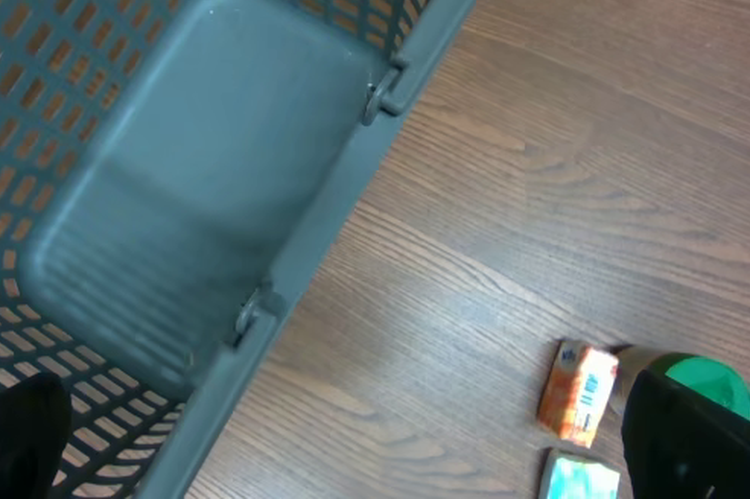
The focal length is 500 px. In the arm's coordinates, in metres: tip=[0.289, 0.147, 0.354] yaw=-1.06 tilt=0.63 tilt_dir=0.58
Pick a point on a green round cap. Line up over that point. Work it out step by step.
Green round cap: pixel (700, 371)
Where the gripper would land: (349, 331)
Offset right in the picture ≈ 0.252 m
Offset up in the picture ≈ -0.023 m
Picture right, in the arm's axes = (cos(yaw), sin(yaw)) = (cos(-1.06), sin(-1.06)) = (0.489, -0.872)
Picture up, in the arm's axes = (-sin(yaw), cos(yaw)) = (0.872, 0.489)
Move = offset right · picture right + offset up · picture up = 0.252 · (0.489, -0.872) + (-0.023) · (0.872, 0.489) = (0.103, -0.231) m
Target = tip + move = (0.289, 0.147) + (0.103, -0.231) = (0.392, -0.084) m
Distance to move = √(0.103² + (-0.231)²) = 0.253 m
Already lined up (within 0.02 m)? 0.253 ≥ 0.02, so no
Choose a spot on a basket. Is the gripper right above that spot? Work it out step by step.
Basket: pixel (125, 110)
Where the gripper would land: (349, 331)
Offset right in the picture ≈ -0.211 m
Offset up in the picture ≈ 0.202 m
Picture right, in the arm's axes = (cos(yaw), sin(yaw)) = (cos(-1.06), sin(-1.06)) = (0.489, -0.872)
Picture up, in the arm's axes = (-sin(yaw), cos(yaw)) = (0.872, 0.489)
Move = offset right · picture right + offset up · picture up = -0.211 · (0.489, -0.872) + 0.202 · (0.872, 0.489) = (0.073, 0.283) m
Target = tip + move = (0.289, 0.147) + (0.073, 0.283) = (0.362, 0.430) m
Distance to move = √(0.073² + 0.283²) = 0.292 m
Lined up (within 0.02 m)? 0.292 ≥ 0.02, so no
